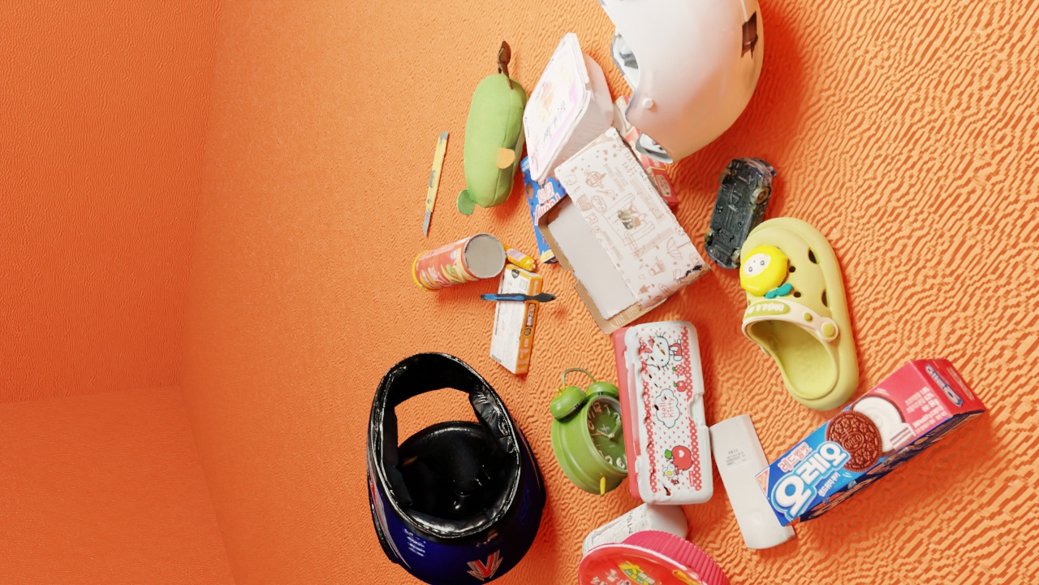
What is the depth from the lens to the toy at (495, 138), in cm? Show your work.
Edge pixels: (504, 41), (486, 207)
True size across the view: about 24.1 cm
Size in the image = sqrt((504 - 486)^2 + (207 - 41)^2) = 167 px
Focal length: about 740 px
Depth = focal length * true size / size in the image = 740 * 24.1 / 167 = 106.8 cm
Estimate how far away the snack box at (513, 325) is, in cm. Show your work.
Edge pixels: (523, 269), (507, 369)
True size across the view: about 15.2 cm
Size in the image = sqrt((523 - 507)^2 + (369 - 269)^2) = 101 px
Depth = focal length * true size / size in the image = 740 * 15.2 / 101 = 111.4 cm
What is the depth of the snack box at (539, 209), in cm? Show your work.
Edge pixels: (526, 157), (549, 263)
True size across the view: about 15.0 cm
Size in the image = sqrt((549 - 526)^2 + (263 - 157)^2) = 108 px
Depth = focal length * true size / size in the image = 740 * 15.0 / 108 = 102.8 cm
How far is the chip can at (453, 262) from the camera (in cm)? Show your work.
Edge pixels: (412, 272), (505, 252)
True size across the view: about 15.2 cm
Size in the image = sqrt((505 - 412)^2 + (272 - 252)^2) = 95 px
Depth = focal length * true size / size in the image = 740 * 15.2 / 95 = 118.4 cm
